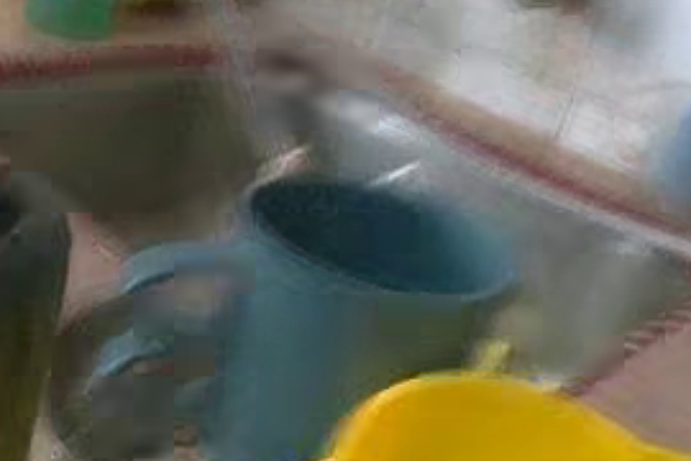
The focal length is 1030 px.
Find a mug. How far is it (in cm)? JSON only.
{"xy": [323, 323], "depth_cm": 27.5}
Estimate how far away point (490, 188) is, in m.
0.70
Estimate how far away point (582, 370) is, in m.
0.47
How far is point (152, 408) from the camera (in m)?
0.32
